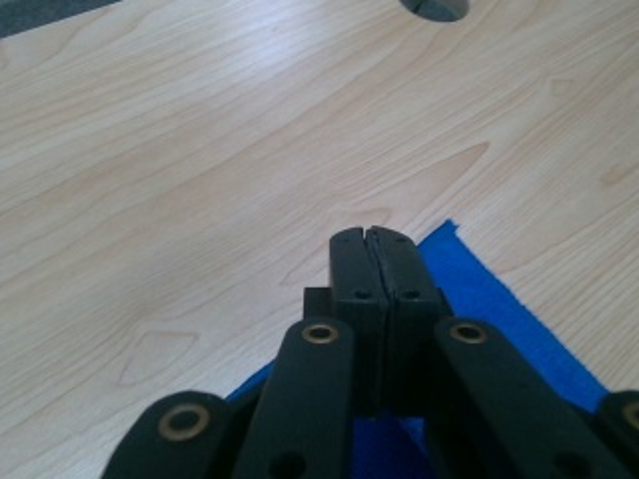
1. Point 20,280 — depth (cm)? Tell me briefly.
In camera coordinates, point 20,280 has a depth of 16.5cm.
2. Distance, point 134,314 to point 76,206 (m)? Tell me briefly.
In the real scene, point 134,314 and point 76,206 are separated by 0.055m, point to point.
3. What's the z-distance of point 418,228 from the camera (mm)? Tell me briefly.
From the viewpoint of this photo, point 418,228 is 197mm away.
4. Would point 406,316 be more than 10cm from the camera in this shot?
no
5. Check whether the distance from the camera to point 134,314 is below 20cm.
yes
